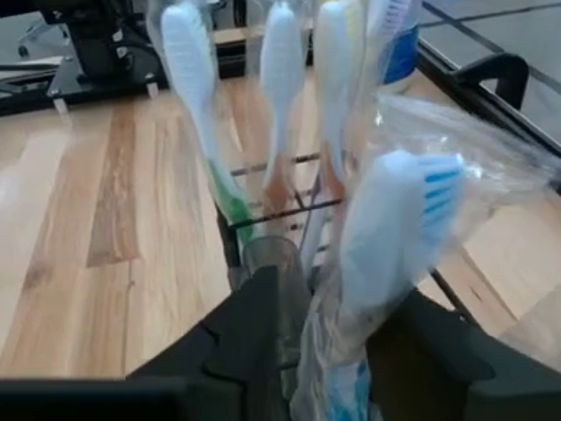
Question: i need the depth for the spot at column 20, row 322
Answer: About 30.3 centimetres.

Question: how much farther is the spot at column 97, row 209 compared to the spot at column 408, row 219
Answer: About 31.4 centimetres.

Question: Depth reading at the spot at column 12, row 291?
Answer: About 32.6 centimetres.

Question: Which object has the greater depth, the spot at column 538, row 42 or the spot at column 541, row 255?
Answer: The spot at column 538, row 42.

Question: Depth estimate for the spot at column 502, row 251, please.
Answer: About 31.8 centimetres.

